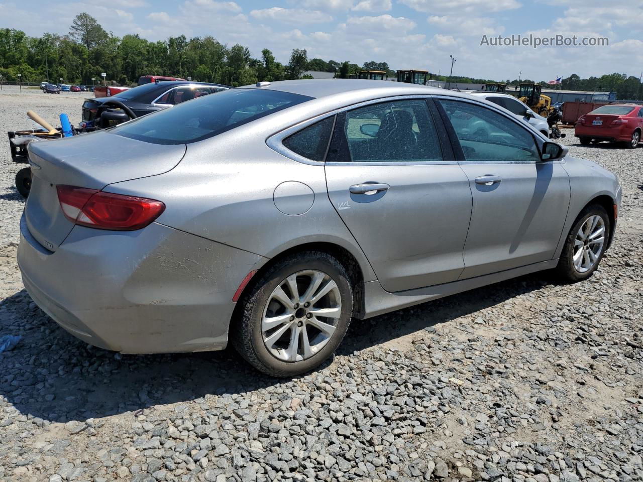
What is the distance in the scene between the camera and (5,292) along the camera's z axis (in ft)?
13.5

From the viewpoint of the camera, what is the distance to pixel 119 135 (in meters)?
3.27

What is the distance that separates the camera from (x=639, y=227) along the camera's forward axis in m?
7.29

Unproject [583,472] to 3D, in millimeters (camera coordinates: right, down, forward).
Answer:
(1252, 1108, 2582)

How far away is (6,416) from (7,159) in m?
9.13

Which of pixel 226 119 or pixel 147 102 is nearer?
pixel 226 119

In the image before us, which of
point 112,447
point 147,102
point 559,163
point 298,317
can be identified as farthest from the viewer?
point 147,102

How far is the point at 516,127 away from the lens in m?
4.26

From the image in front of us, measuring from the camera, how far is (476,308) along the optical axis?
443 cm

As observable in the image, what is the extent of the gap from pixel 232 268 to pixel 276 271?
10.0 inches

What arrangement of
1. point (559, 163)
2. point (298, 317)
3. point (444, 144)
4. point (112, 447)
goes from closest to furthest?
point (112, 447) < point (298, 317) < point (444, 144) < point (559, 163)

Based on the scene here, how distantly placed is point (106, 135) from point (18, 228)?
3.16m

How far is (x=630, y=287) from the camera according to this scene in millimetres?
4996

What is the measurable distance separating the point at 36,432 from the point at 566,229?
4.12m

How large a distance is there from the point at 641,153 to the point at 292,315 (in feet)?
61.2

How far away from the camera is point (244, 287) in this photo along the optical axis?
281cm

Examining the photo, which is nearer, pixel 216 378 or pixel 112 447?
pixel 112 447

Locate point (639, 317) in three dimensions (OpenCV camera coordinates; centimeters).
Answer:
(257, 62, 437)

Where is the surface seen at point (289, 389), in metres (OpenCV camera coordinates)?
(-0.19, 0.86, 3.12)

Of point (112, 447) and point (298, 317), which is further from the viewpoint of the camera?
point (298, 317)

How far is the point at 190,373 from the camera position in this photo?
126 inches

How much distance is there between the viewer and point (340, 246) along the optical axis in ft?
10.3

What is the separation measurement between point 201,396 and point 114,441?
53 centimetres
